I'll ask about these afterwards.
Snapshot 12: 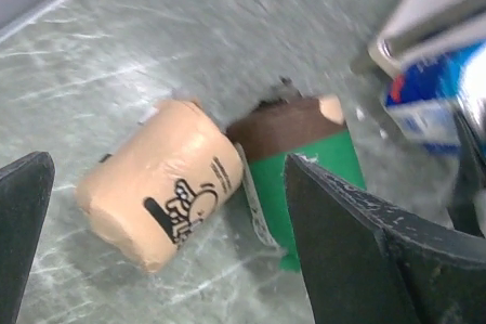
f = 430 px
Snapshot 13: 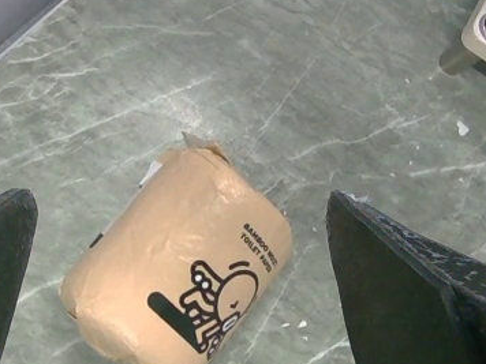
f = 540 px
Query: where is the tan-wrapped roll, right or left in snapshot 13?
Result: left
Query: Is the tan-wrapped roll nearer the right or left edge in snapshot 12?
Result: left
